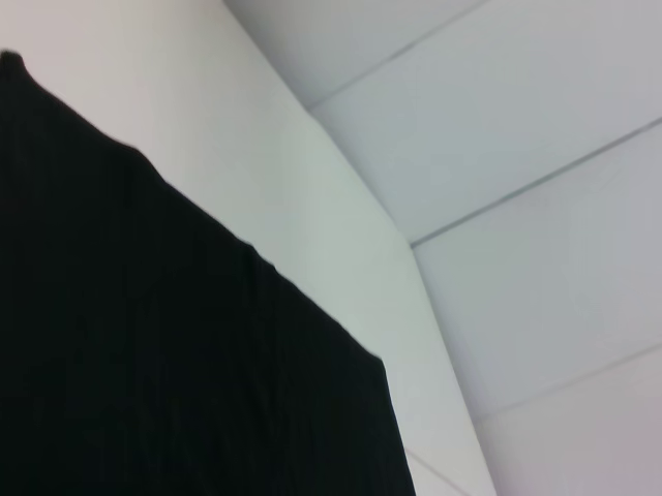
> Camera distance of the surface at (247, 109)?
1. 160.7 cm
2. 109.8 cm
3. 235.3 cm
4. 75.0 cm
4. 75.0 cm
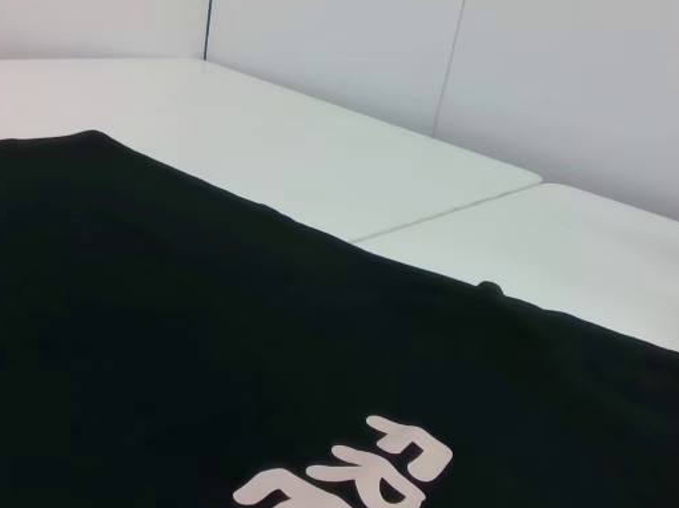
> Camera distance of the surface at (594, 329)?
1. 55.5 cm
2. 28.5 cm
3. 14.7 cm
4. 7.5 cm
1. 55.5 cm
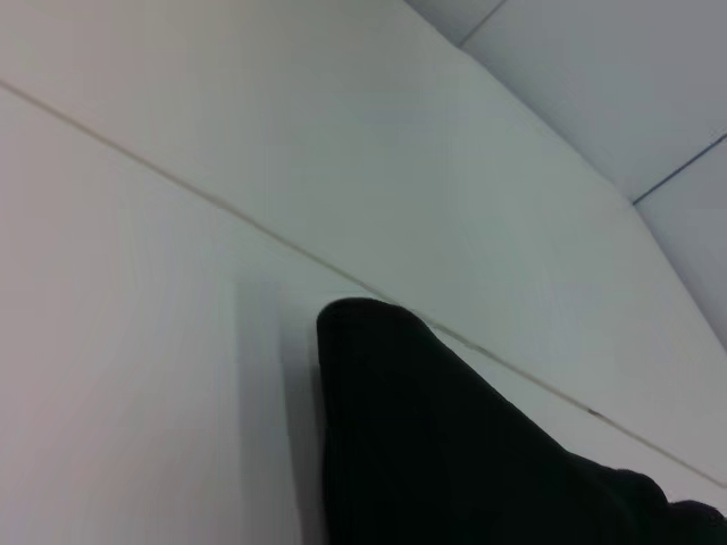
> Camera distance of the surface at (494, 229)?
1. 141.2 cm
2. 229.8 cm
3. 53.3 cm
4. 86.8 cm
3. 53.3 cm
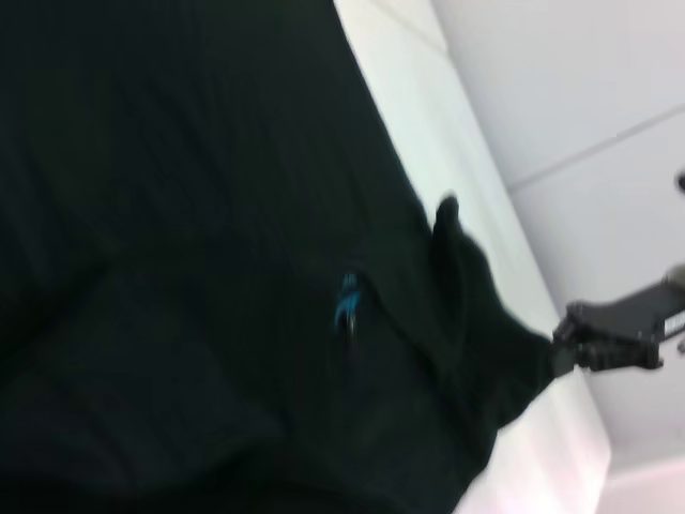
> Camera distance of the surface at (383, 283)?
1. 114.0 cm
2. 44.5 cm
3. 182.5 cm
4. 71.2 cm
2. 44.5 cm
